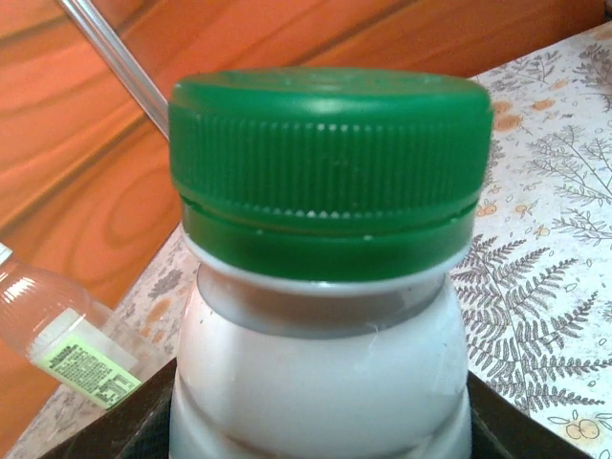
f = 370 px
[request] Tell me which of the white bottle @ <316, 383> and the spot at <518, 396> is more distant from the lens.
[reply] the spot at <518, 396>
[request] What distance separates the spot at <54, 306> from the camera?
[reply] ~27.8 centimetres
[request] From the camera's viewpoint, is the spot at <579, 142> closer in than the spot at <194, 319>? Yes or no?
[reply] no
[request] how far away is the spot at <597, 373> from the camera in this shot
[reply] ~19.0 centimetres
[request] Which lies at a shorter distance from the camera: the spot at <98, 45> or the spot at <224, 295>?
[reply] the spot at <224, 295>
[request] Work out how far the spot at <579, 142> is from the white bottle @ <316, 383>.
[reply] ~36.8 centimetres
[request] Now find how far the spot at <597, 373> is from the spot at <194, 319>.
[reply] ~22.0 centimetres
